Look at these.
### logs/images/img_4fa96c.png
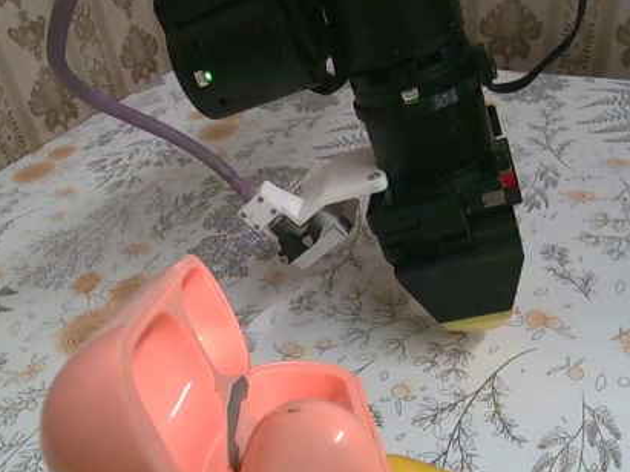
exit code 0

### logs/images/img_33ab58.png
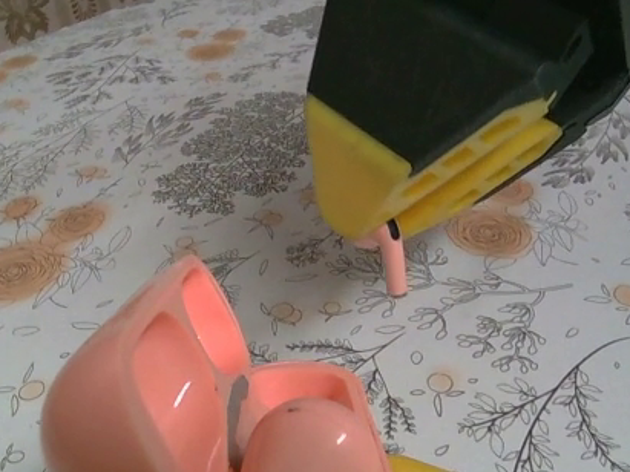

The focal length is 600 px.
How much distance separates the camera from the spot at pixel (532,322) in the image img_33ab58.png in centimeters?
It's about 24 centimeters away.

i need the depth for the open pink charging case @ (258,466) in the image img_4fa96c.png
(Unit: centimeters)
Around 6 centimeters.

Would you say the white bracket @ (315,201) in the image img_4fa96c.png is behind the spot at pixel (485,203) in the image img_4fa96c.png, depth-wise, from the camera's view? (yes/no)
Yes

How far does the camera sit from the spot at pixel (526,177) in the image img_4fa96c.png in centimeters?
The depth is 47 centimeters.

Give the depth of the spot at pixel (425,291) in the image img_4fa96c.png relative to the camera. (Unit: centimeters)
About 29 centimeters from the camera.

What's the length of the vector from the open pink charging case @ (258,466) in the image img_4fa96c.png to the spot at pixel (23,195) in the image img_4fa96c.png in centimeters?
About 54 centimeters apart.

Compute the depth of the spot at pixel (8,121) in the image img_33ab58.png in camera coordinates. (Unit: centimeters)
Estimated at 40 centimeters.

